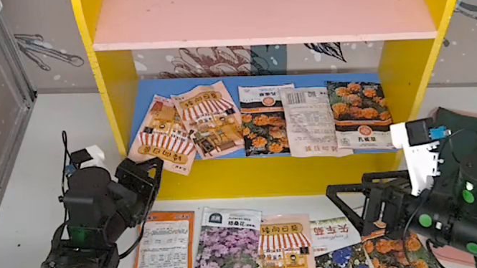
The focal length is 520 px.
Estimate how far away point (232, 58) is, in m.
1.234
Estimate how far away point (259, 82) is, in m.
1.041
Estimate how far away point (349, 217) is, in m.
0.647
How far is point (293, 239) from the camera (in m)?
0.975
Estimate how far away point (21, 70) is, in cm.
122.9
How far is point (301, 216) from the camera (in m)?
1.013
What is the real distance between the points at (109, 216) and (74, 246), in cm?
6.0
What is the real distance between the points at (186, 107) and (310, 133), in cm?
24.1
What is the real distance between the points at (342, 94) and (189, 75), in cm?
40.9
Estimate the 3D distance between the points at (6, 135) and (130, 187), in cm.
55.9
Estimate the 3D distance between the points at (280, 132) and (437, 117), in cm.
41.5
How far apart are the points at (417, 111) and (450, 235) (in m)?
0.300
